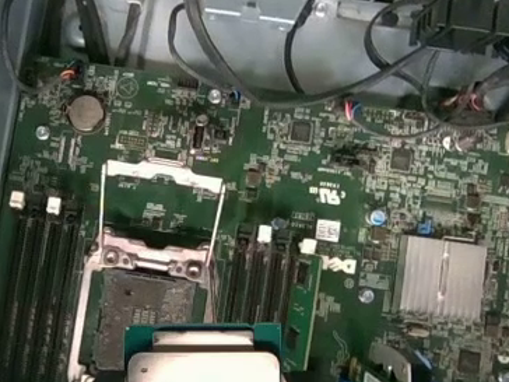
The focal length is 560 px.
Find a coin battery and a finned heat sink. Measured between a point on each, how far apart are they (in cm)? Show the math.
Coin battery: at (88, 111), depth ≈ 31.4 cm
Finned heat sink: at (441, 277), depth ≈ 30.0 cm
Gap across the image ≈ 21.4 cm
Depth gap = 31.4 - 30.0 = 1.4 cm
Total distance = √(gap across the image² + depth gap²) = √(21.4² + 1.4²) = 21.4 cm
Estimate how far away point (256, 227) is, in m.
0.308
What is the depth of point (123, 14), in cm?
34.0
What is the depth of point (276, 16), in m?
0.238
